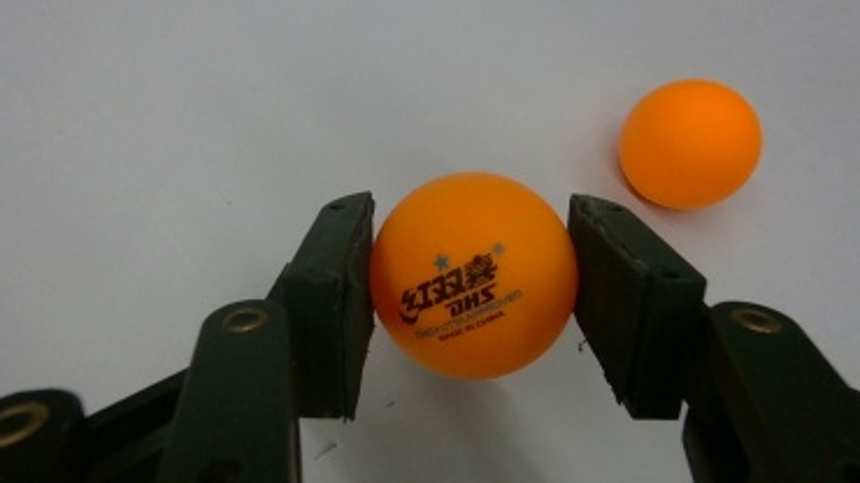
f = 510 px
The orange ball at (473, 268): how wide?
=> about 31mm
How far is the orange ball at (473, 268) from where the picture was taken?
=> about 70mm
